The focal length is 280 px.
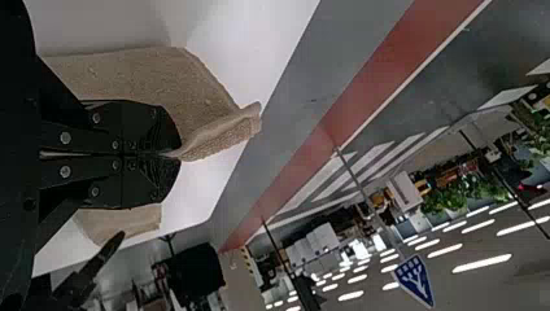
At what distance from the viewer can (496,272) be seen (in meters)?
4.954

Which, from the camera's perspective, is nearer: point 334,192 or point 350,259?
point 334,192

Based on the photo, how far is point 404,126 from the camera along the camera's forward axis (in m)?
4.309

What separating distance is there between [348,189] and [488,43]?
441.9 centimetres

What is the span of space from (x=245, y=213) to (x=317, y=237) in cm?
471.3

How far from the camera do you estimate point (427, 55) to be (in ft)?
8.362

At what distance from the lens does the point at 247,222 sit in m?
5.146

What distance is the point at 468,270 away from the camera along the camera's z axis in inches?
229.12

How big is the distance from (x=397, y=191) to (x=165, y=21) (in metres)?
7.706

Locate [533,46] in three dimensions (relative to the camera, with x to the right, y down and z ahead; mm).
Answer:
(3489, -1465, 3762)

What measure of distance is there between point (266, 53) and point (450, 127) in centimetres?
681.2

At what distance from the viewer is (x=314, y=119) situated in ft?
8.748

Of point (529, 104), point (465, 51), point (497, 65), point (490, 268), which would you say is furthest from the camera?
point (529, 104)

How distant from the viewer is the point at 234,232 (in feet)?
17.925

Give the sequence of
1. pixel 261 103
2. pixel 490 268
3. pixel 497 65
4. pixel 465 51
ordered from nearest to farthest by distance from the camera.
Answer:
1. pixel 261 103
2. pixel 465 51
3. pixel 497 65
4. pixel 490 268

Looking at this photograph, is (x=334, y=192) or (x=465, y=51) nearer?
(x=465, y=51)

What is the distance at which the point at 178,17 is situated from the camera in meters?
0.311

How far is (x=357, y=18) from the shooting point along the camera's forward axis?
1.684 m

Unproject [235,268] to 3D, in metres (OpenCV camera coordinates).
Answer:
(-0.962, 2.778, 6.781)

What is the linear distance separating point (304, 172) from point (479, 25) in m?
2.543

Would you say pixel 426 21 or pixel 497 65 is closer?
pixel 426 21

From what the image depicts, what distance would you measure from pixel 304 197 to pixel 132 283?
372.9 cm

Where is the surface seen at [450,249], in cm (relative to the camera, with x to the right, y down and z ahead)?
(523.6, 284.3, 830.2)
